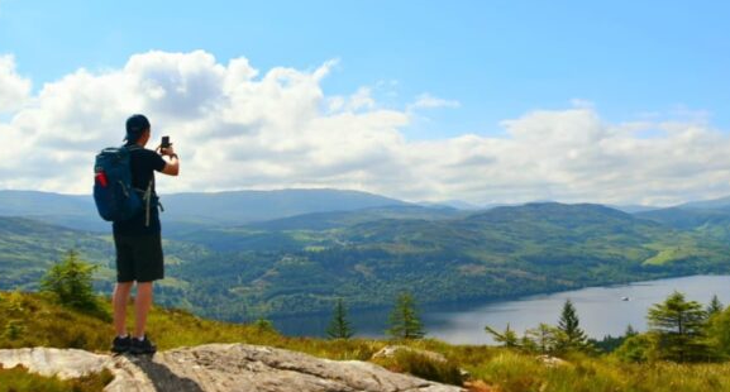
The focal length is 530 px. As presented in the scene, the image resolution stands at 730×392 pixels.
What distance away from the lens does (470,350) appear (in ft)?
45.0

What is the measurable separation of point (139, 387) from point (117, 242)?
274 cm

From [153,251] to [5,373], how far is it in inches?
109

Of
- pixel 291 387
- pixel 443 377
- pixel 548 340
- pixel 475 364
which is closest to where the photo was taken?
pixel 291 387

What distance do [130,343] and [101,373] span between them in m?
1.46

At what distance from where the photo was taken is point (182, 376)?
8.08 m

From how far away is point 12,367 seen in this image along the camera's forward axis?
7815 mm

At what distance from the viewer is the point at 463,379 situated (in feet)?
32.6

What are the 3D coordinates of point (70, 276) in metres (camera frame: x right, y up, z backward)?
(-10.61, -2.87, -19.81)

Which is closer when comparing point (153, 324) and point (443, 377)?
point (443, 377)

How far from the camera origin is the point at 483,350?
46.0 feet

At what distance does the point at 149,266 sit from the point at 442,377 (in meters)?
5.45

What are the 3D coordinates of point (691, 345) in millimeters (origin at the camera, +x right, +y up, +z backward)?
(27613, -12628, -44695)

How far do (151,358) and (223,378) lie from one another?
1.51 meters

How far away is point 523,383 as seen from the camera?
29.9ft

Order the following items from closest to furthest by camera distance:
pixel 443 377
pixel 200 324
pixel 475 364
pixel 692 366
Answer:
pixel 443 377 → pixel 475 364 → pixel 692 366 → pixel 200 324

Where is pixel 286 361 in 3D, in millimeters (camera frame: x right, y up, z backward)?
(-1330, -2811, -9329)

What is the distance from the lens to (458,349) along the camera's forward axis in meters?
14.3

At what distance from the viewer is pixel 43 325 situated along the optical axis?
13.3m

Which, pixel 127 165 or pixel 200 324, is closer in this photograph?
pixel 127 165

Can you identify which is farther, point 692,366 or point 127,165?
point 692,366

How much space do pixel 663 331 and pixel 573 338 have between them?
26239 millimetres

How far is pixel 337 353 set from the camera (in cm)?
1287
